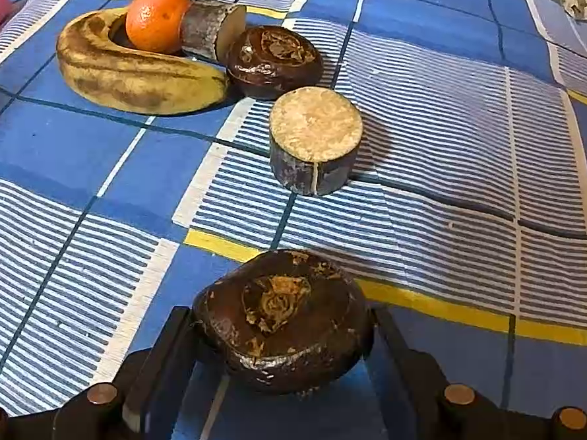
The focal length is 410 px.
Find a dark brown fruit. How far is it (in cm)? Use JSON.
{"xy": [289, 322], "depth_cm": 10.4}
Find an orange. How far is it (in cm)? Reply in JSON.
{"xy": [154, 16], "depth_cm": 18.4}
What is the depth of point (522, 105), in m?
0.186
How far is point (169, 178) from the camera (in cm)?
16.3
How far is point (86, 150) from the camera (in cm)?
17.1
